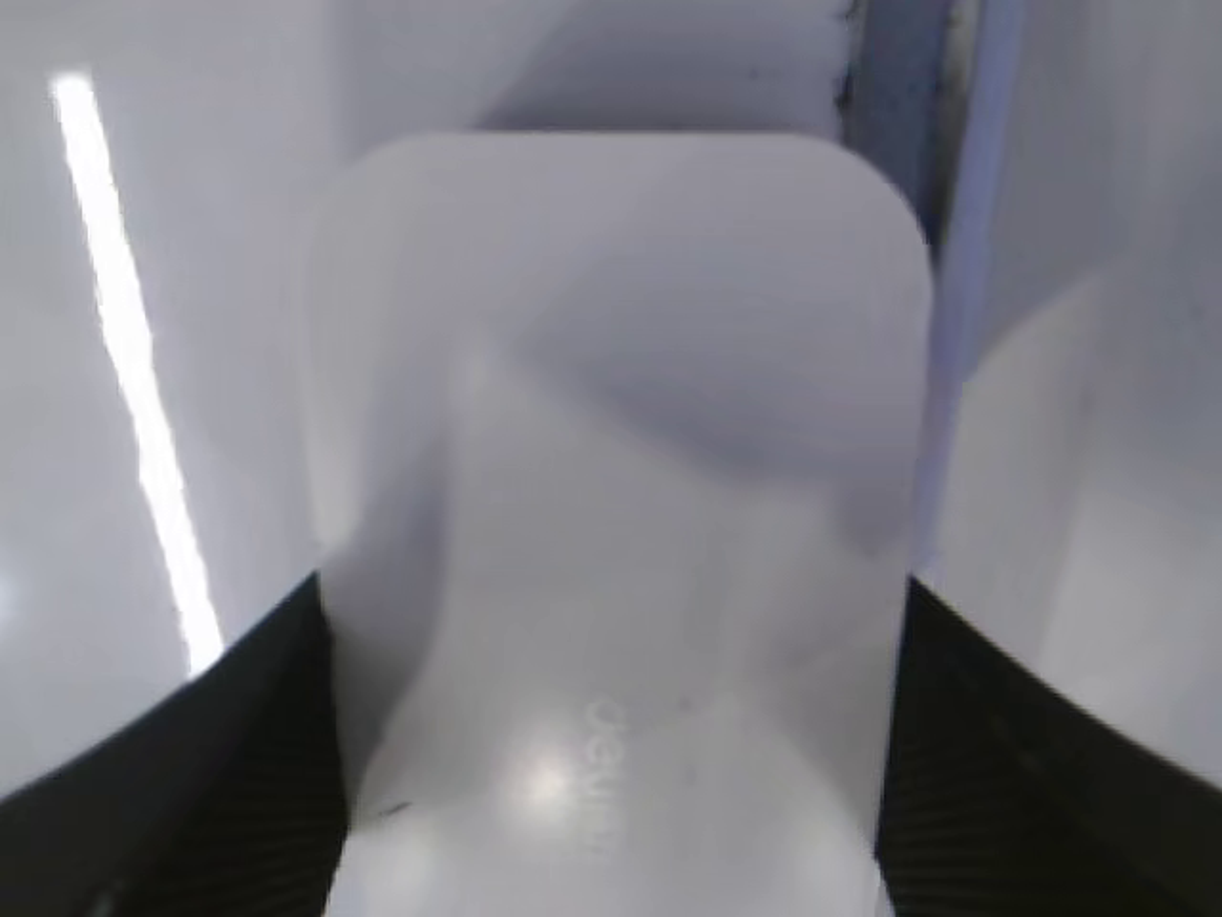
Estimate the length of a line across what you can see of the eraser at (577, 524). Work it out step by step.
Physical size ~ 6.0 cm
Endpoints: (316, 524), (902, 524)
Size in the image = 902 - 316 = 586 px
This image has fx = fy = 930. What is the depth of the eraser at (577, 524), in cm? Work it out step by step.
Depth = focal length * physical size / size in the image = 930 * 6.0 / 586 = 9.5 cm
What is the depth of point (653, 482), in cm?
9.4
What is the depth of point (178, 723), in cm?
8.1
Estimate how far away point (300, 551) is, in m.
0.147
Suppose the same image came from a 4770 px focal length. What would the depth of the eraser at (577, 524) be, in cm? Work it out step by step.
Depth = focal length * physical size / size in the image = 4770 * 6.0 / 586 = 48.8 cm
